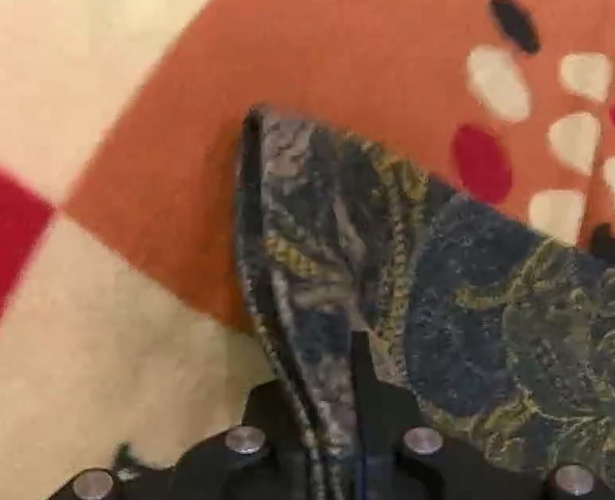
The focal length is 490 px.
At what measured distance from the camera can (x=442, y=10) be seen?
186mm

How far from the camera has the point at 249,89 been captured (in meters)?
0.14

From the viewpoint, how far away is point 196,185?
0.428 ft

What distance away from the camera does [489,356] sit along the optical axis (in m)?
0.16

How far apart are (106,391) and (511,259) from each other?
13.8cm

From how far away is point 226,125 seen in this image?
13.9cm

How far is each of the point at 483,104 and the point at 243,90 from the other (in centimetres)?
9.9

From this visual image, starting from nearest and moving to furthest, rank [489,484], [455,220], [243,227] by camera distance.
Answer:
[489,484] < [243,227] < [455,220]

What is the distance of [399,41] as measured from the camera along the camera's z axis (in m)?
0.17

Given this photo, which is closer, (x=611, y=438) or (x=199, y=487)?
(x=199, y=487)

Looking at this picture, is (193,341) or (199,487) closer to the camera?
(199,487)

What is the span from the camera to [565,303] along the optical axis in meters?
0.17

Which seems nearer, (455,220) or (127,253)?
(127,253)

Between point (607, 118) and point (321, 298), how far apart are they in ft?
0.64

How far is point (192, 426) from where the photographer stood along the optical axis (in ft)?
0.38

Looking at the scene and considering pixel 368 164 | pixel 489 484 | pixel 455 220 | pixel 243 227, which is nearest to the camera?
pixel 489 484

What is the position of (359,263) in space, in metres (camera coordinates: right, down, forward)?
(0.013, 0.003, 0.124)

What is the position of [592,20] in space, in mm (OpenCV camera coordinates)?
(158, -125, 216)

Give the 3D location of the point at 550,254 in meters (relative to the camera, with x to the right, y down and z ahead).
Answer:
(0.094, 0.003, 0.172)

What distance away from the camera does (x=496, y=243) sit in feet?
0.54

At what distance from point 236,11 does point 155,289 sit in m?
0.10

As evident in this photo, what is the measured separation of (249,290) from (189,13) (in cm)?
10.0

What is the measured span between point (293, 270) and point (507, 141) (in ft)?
0.41
